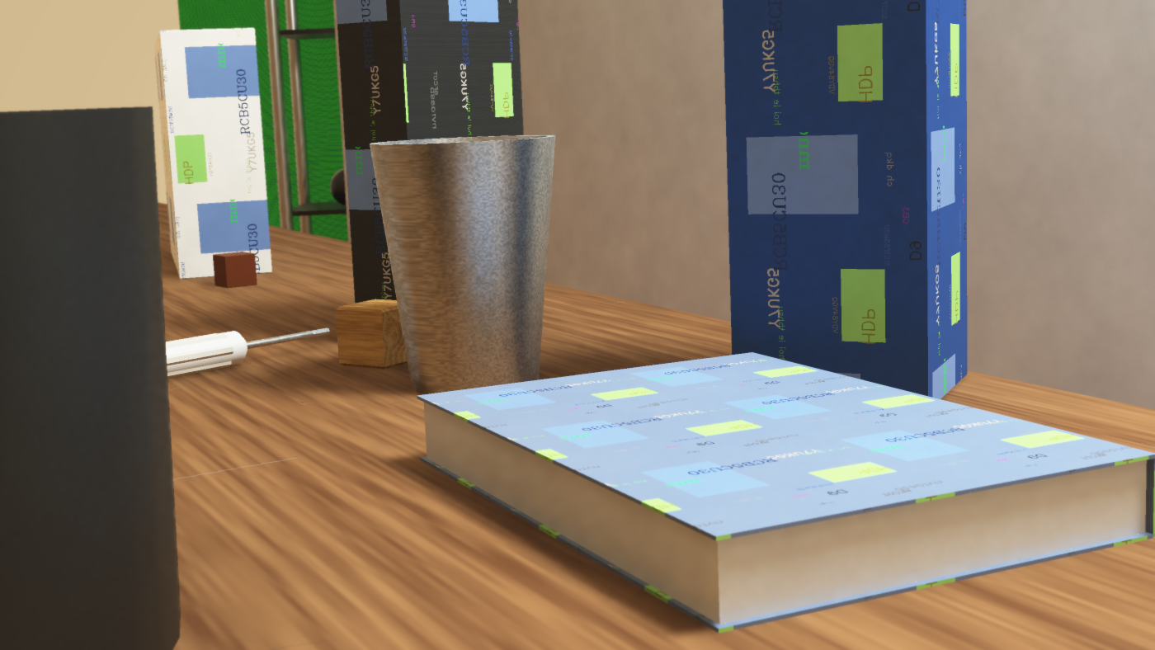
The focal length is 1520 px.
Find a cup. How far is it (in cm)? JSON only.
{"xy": [468, 254], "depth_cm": 57.3}
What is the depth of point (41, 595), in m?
0.272
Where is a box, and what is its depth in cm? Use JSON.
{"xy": [212, 148], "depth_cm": 102.5}
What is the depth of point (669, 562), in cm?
34.2
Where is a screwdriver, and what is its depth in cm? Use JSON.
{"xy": [219, 350], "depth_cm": 66.2}
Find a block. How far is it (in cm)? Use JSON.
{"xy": [234, 270], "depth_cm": 97.2}
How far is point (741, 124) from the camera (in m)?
0.537
